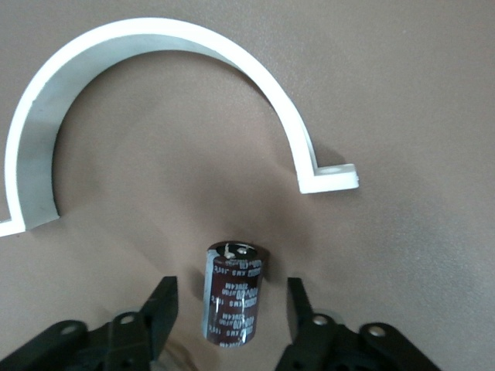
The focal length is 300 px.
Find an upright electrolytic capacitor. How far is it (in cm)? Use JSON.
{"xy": [235, 291], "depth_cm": 14.3}
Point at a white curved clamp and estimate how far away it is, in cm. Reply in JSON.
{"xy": [155, 47], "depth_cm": 15.3}
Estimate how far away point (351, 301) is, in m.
0.166
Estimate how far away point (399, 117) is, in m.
0.146
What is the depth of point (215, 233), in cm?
17.1
